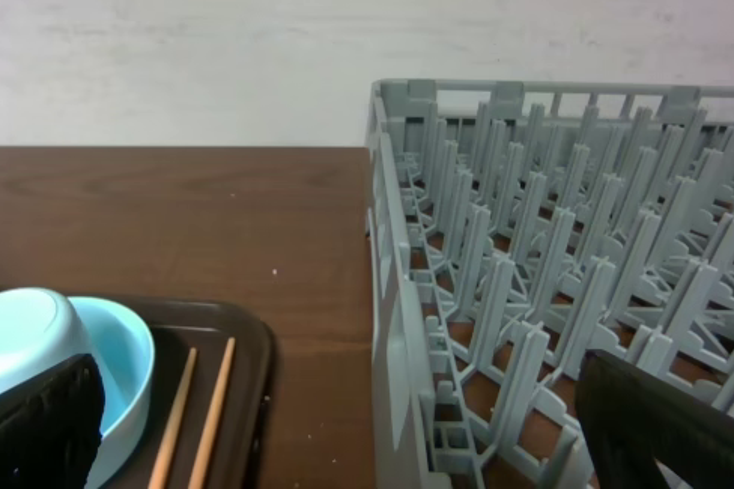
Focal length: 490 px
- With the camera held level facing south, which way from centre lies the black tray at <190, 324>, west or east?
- east
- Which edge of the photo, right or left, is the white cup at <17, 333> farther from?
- right
